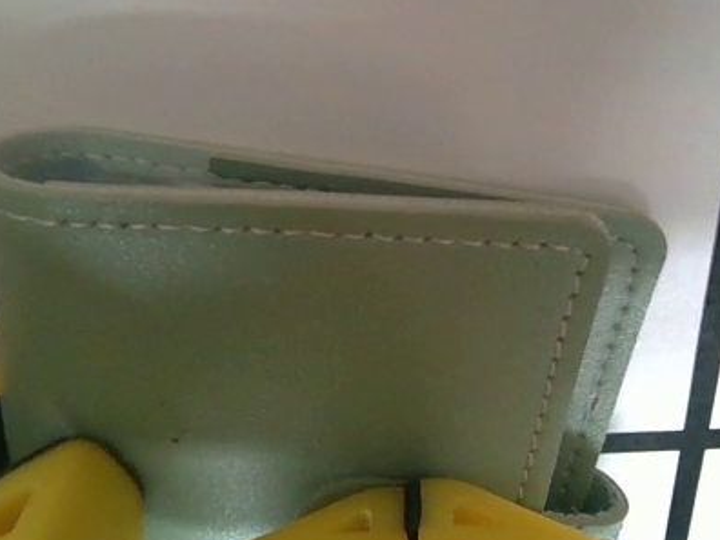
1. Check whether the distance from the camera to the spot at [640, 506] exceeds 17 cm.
No
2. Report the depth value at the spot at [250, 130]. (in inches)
3.2 in
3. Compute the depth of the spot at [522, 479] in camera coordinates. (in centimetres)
8.7 cm
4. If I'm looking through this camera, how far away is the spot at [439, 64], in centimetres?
7.8 cm
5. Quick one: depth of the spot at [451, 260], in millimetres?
73 mm
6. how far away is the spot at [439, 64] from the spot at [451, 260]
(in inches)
0.9 in
